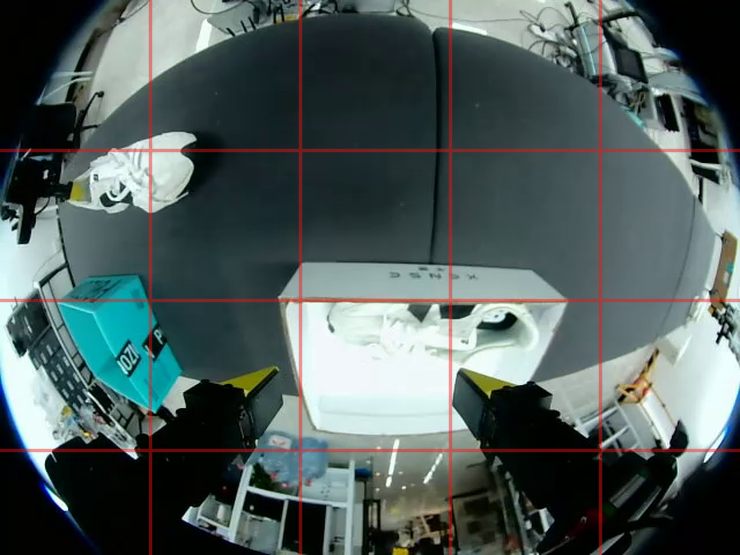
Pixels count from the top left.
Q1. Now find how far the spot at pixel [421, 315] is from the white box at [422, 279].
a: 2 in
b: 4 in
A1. a

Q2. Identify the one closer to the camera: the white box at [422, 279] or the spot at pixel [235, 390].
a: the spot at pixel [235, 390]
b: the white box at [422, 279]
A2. a

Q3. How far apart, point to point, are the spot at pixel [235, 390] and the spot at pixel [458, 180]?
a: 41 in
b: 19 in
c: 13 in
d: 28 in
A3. c

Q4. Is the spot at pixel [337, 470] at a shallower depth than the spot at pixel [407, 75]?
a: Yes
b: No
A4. b

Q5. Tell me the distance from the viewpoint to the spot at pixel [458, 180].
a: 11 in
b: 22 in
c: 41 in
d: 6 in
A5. a

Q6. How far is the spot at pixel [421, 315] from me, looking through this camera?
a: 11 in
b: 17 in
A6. a

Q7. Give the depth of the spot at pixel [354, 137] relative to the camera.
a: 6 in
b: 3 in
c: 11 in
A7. c

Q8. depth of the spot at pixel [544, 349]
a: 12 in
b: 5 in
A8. a

